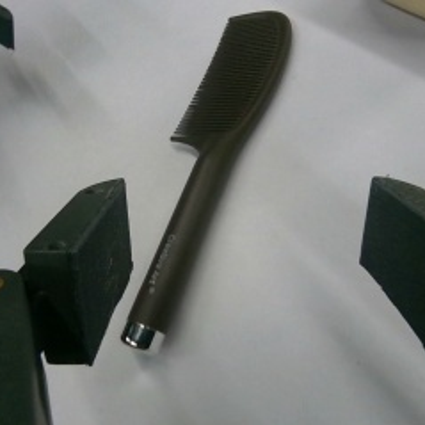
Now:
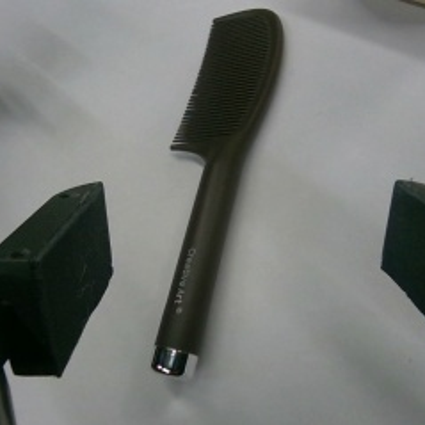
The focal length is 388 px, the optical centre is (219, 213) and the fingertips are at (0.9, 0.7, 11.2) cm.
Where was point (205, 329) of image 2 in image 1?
[177, 310]
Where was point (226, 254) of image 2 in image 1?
[207, 243]
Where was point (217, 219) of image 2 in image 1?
[200, 210]
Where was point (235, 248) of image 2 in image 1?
[216, 238]
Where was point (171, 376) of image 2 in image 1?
[138, 349]
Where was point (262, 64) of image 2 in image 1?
[267, 66]
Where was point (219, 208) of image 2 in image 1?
[204, 200]
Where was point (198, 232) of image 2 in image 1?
[181, 220]
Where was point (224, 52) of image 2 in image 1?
[234, 51]
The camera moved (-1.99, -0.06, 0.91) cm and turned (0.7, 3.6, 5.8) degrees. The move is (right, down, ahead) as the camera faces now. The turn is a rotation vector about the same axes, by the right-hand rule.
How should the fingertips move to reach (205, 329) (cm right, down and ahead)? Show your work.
Same point in image 1: (177, 310)
Lens distortion: small
Without the rotation = (177, 310) rotated by (-0.7, -3.6, -5.8) degrees = (162, 321)
Disparity in x = 162 - 205 = -43 px
Pixels from centre = 162 - 219 = -57 px
Depth = (focal length · move right - pixels from centre · move ahead) / disparity = (388 · (-1.99) - (-57) · 0.91) / (-43) = (-772.12 - (-51.87)) / (-43) = -720.25 / (-43) = 16.8 cm
Right of the camera = (x - centre x) · depth / focal length = (205 - 219) · 16.8 / 388 = -0.6 cm
Down from the camera = (y - centre y) · depth / focal length = (329 - 213) · 16.8 / 388 = 5.0 cm
From the fingertips = (right, down, depth) - fingertips = (-0.6, 5.0, 16.8) - (0.9, 0.7, 11.2) = (-1.5, 4.3, 5.6) cm
Would the fingertips close on that exact spot? no
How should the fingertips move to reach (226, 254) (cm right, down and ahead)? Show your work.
Same point in image 1: (207, 243)
Lens distortion: small
Without the rotation = (207, 243) rotated by (-0.7, -3.6, -5.8) degrees = (186, 250)
Disparity in x = 186 - 226 = -40 px
Pixels from centre = 186 - 219 = -33 px
Depth = (focal length · move right - pixels from centre · move ahead) / disparity = (388 · (-1.99) - (-33) · 0.91) / (-40) = (-772.12 - (-30.03)) / (-40) = -742.09 / (-40) = 18.6 cm
Right of the camera = (x - centre x) · depth / focal length = (226 - 219) · 18.6 / 388 = 0.3 cm
Down from the camera = (y - centre y) · depth / focal length = (254 - 213) · 18.6 / 388 = 2.0 cm
From the fingertips = (right, down, depth) - fingertips = (0.3, 2.0, 18.6) - (0.9, 0.7, 11.2) = (-0.6, 1.3, 7.4) cm
Would the fingertips close on that exact spot? no
